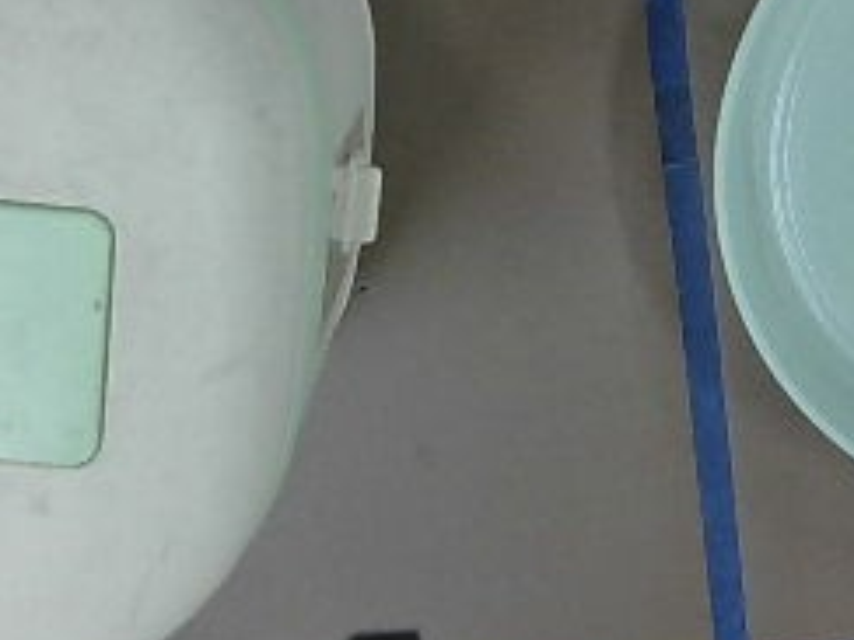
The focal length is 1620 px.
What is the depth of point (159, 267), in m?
0.268
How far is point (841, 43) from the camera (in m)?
0.432
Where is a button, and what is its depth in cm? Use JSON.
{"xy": [29, 274], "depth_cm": 26.5}
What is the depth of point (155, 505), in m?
0.278
